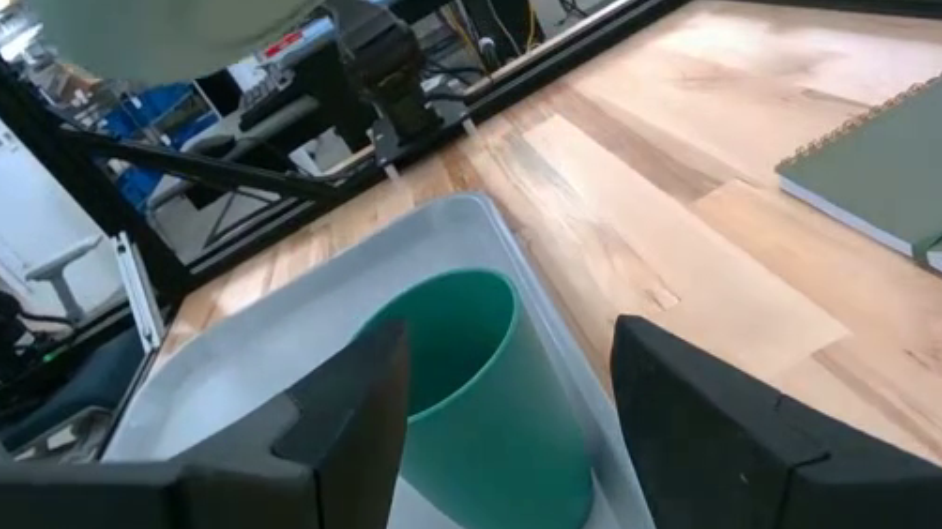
> Say how far the tool tip is from the cup. I need it in centimetres.
The distance separating the cup from the fingertips is 12.2 centimeters.
